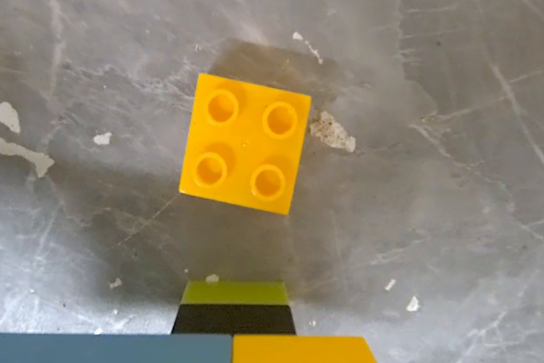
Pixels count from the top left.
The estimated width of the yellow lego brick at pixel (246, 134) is 1.2 in.
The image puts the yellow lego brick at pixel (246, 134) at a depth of 5.2 in.
